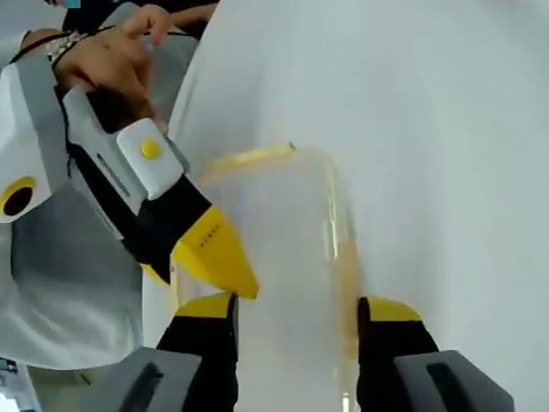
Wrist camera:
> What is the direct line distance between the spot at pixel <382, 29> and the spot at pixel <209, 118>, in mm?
239 mm
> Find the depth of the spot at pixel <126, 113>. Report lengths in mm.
97 mm
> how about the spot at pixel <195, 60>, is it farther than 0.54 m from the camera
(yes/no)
no
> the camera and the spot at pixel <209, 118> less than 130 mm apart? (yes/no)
no
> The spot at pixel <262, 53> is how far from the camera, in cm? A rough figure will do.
28 cm
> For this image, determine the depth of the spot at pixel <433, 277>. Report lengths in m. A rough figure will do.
0.15 m
